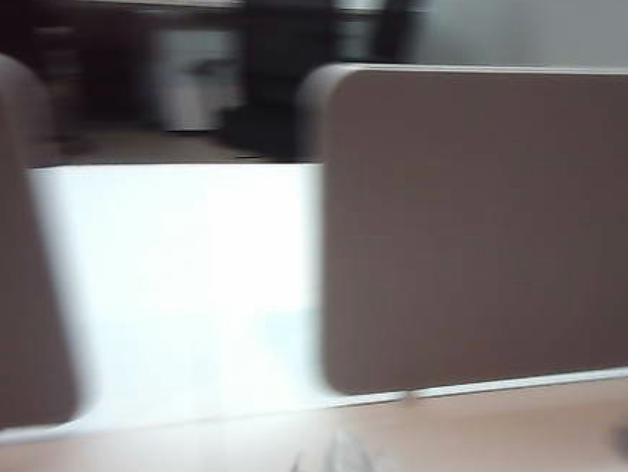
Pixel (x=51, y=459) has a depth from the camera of 0.60 m.
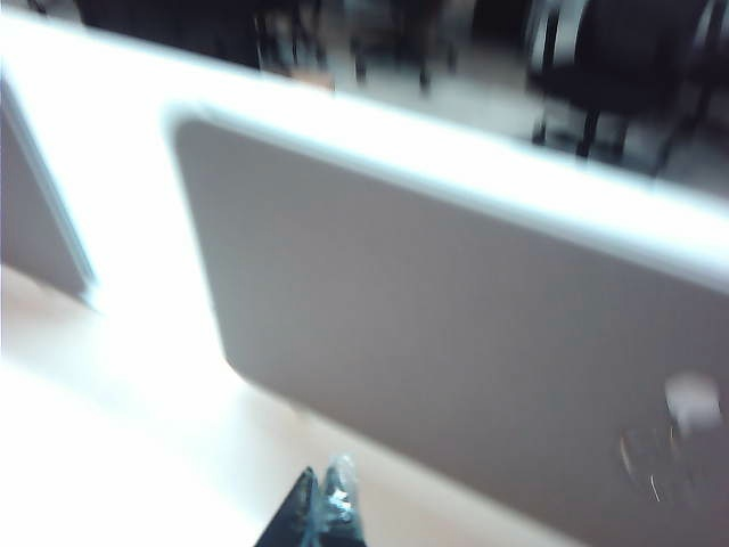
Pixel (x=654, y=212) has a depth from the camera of 0.32 m.
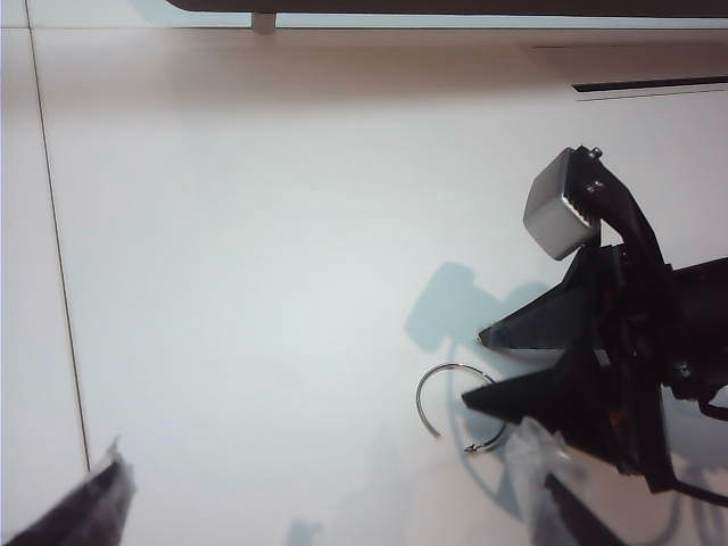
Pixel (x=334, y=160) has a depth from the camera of 0.41 m.
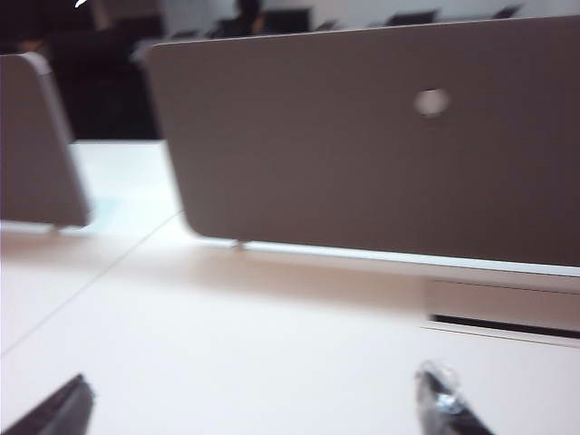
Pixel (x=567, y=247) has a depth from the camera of 0.56 m.
